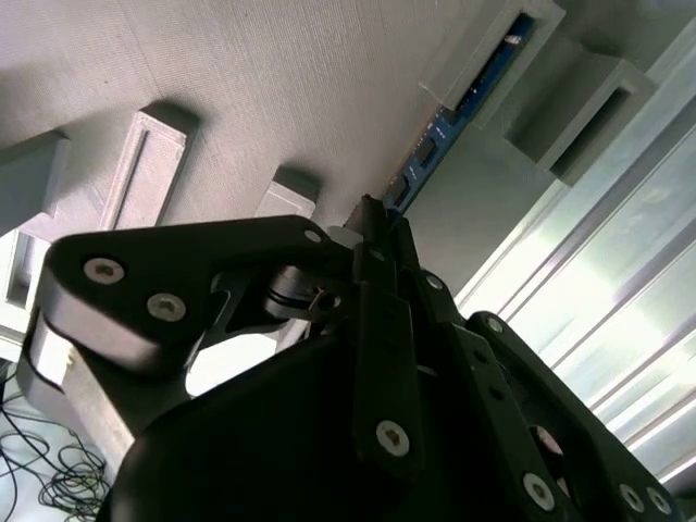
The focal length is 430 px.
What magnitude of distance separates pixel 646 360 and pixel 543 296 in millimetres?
71

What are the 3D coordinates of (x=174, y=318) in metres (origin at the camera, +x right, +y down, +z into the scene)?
(-0.029, 0.010, 0.073)

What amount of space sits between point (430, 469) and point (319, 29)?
123 millimetres

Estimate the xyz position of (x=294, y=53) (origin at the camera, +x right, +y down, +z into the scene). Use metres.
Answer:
(-0.017, -0.064, 0.135)

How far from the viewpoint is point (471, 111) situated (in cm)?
12.1

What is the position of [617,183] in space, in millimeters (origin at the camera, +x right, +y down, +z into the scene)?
(103, -28, 163)

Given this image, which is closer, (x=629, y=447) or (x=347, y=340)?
(x=347, y=340)

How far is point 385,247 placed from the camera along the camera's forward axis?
0.418 feet

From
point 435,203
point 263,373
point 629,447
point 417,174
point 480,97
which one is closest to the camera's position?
point 263,373

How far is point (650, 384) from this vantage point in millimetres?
216

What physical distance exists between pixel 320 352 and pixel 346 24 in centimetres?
10.1

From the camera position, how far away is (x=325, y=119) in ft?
0.48

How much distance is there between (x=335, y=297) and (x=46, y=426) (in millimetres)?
1583

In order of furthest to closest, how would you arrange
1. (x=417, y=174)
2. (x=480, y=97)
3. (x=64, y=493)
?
1. (x=64, y=493)
2. (x=417, y=174)
3. (x=480, y=97)

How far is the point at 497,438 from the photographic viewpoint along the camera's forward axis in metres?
0.07

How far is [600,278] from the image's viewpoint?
0.18 metres

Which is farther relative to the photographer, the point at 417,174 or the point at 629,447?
the point at 629,447

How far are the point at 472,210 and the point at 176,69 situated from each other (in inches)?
4.46

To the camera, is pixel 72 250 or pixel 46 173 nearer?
pixel 72 250

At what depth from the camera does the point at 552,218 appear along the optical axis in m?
0.17

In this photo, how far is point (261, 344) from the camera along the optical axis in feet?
0.67

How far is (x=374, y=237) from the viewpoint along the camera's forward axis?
0.13 metres

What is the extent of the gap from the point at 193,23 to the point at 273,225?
0.07m
